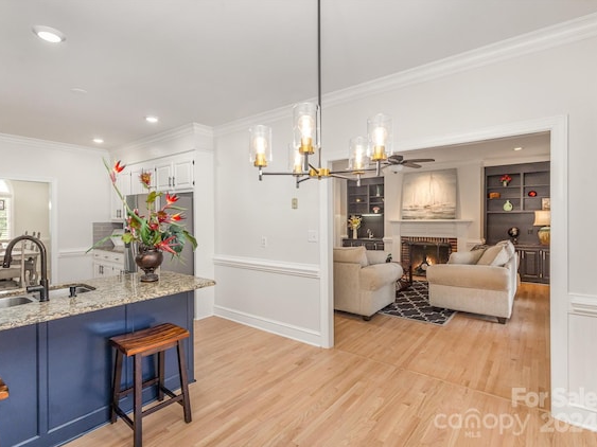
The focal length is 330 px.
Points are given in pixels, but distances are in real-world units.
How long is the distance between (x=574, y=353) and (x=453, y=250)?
523 cm

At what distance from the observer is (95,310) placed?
1977 mm

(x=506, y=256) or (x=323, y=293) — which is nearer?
(x=323, y=293)

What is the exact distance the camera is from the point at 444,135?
276cm

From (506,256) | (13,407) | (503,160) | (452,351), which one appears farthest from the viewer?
(503,160)

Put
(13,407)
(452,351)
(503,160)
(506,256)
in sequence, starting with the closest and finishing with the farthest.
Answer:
(13,407) < (452,351) < (506,256) < (503,160)

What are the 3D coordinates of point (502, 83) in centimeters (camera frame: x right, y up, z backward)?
(151, 104, -252)

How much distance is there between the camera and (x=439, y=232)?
736 cm

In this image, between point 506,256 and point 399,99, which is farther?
point 506,256

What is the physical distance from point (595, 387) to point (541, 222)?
4.96m

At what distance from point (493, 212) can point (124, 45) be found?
744 centimetres

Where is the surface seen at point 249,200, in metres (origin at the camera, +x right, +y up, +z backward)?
(-0.64, 0.29, -4.21)

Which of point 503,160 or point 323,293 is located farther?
point 503,160

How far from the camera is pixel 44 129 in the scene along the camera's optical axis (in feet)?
14.4

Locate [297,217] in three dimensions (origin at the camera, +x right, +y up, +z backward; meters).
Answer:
(-0.02, 0.06, -3.76)

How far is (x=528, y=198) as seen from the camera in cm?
700

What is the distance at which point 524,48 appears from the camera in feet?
7.95

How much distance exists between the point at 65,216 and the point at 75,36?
162 inches

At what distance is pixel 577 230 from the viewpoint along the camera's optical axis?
225cm

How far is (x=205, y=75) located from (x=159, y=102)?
905mm

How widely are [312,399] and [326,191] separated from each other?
1958mm

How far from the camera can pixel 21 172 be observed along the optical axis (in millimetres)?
4812

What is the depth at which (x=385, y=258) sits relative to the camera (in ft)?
17.2
